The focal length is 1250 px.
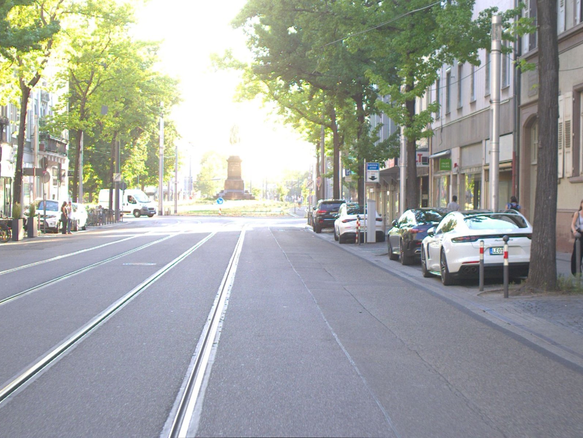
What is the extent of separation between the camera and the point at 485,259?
22.6 m

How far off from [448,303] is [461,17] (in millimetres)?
16102

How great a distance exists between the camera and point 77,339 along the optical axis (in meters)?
13.3

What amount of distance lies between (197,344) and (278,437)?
520 cm

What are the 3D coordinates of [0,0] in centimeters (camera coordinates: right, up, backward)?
(-873, 651, -3736)

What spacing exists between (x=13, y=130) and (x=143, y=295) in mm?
48803

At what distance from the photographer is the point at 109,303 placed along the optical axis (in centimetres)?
1791

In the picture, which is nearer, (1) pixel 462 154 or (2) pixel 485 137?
(2) pixel 485 137

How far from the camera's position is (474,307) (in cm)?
1863

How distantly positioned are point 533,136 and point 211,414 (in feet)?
112

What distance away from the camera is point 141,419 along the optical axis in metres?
8.57

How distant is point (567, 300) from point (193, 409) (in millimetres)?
10951

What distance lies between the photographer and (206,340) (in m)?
13.5

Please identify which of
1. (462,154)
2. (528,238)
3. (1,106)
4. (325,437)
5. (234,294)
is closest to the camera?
(325,437)

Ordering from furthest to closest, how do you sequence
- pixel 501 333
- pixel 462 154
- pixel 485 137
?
pixel 462 154 → pixel 485 137 → pixel 501 333

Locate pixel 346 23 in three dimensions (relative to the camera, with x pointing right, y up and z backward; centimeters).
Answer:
(168, 590, -3809)

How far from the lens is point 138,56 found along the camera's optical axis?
7381cm

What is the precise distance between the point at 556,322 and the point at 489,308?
7.49 feet

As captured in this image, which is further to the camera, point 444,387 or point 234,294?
point 234,294

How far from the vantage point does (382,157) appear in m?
54.6

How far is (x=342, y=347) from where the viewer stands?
42.3 ft

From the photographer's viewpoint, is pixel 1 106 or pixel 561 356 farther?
pixel 1 106

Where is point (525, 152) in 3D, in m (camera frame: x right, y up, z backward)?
(7.85, 2.21, -42.06)
